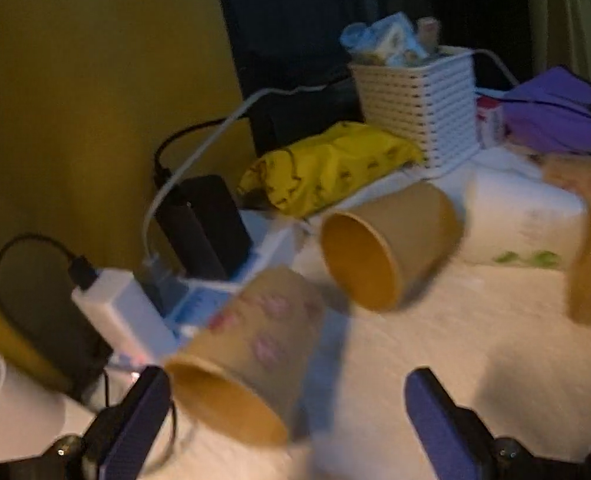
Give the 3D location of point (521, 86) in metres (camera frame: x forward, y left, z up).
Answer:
(0.383, -0.300, 0.213)

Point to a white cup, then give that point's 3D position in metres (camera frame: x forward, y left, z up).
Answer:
(522, 227), at (0.190, -0.139, 0.011)

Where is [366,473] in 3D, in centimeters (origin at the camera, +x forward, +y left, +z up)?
(14.7, -3.6, -11.3)

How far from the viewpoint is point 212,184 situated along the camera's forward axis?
23.3 cm

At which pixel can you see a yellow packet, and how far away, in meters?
[328, 166], 0.282 meters

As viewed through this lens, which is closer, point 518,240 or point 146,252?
point 518,240

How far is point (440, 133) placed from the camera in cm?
31.5

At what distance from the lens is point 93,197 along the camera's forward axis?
20.5 cm

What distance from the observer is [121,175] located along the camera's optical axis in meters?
0.211

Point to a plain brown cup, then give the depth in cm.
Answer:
(390, 251), 19.1 cm

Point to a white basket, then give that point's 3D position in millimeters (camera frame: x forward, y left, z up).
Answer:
(422, 101), at (291, -112, 125)

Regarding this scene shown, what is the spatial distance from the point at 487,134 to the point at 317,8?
0.278 metres

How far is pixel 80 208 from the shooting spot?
204 millimetres

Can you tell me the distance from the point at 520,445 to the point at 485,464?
0.013 meters

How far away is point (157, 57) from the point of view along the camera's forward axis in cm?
20.1

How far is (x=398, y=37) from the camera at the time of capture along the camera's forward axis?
0.289m

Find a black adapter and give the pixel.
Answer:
[204, 227]

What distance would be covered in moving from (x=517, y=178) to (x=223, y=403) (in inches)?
9.06

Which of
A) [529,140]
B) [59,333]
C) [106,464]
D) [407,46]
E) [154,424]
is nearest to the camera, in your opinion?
[106,464]

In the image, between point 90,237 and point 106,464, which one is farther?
point 90,237

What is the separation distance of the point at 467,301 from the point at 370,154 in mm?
144

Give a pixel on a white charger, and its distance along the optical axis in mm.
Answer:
[122,310], 180 mm

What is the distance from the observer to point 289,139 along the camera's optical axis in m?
0.348
